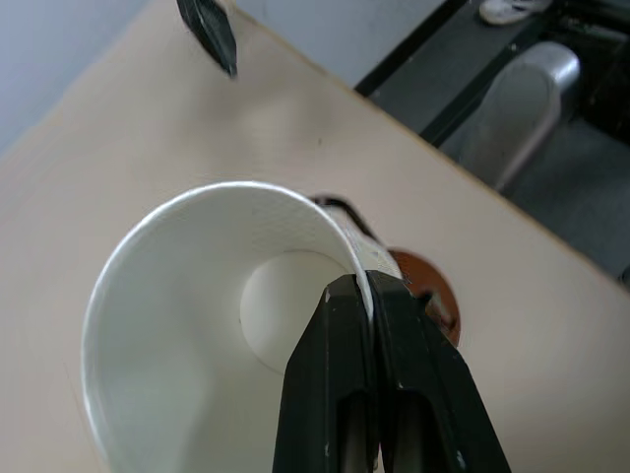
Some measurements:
Measure the spot at pixel x=374, y=68 to the spot at pixel x=602, y=285, straight line. I need it in millimetres. A rough figure will do.
Answer: 903
How far off is the spot at pixel x=602, y=285 from whoever took this picture? I need it in millimetres. A rough figure will do.
Answer: 241
Which is at a greater distance from the camera, the spot at pixel x=477, y=315 or the spot at pixel x=374, y=68?
Answer: spot at pixel x=374, y=68
How much distance separates the camera from the spot at pixel x=384, y=369? I need it in millimetres. A rough figure will do.
Answer: 63
I want to know how far the spot at pixel x=520, y=27 is from the camera. I need it in millimetres. A rough figure will do.
Answer: 951
depth check: the spot at pixel x=586, y=216 beyond the spot at pixel x=385, y=50?
Answer: no
